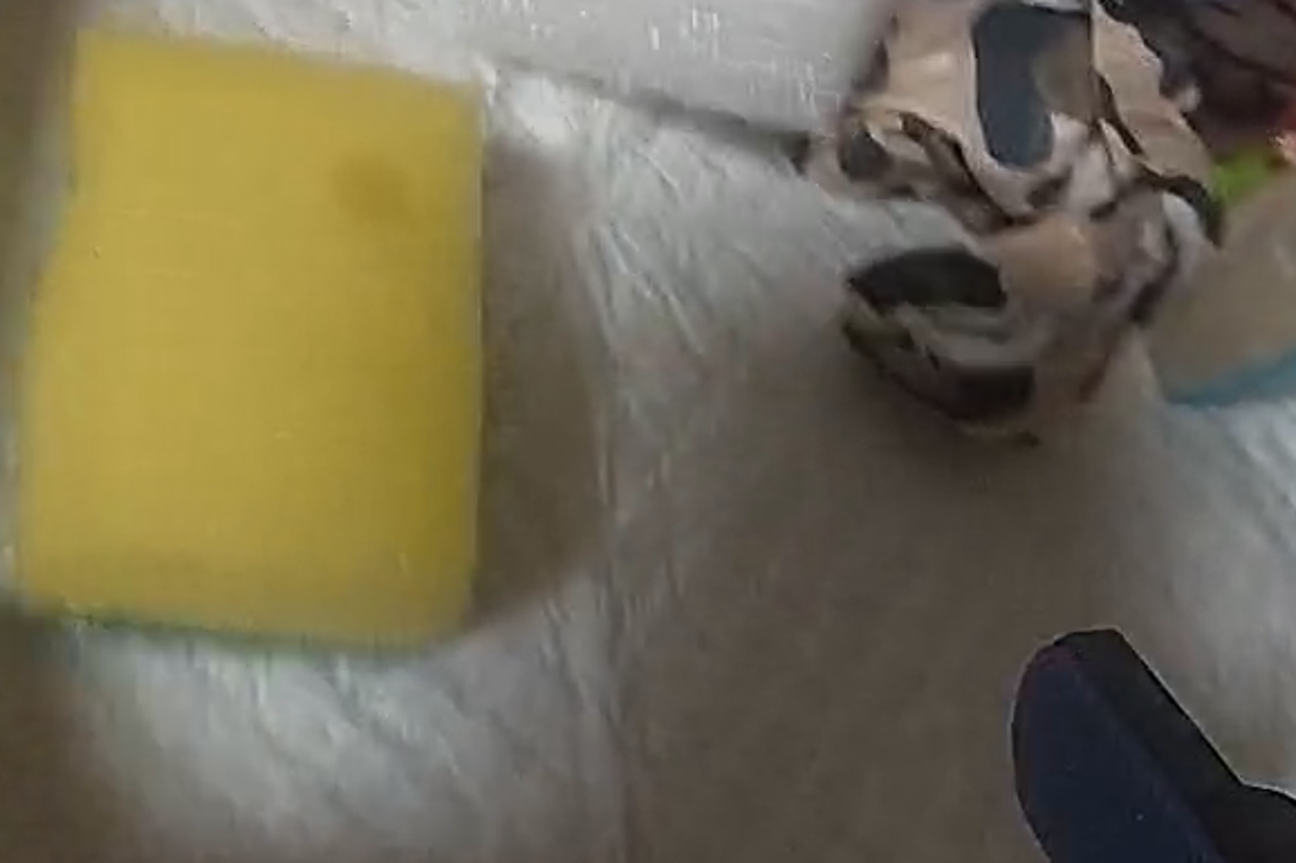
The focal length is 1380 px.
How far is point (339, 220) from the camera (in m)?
0.135
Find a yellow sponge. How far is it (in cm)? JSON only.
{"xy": [254, 366], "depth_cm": 12.6}
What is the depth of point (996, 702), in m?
0.164
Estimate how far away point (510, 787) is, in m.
0.142
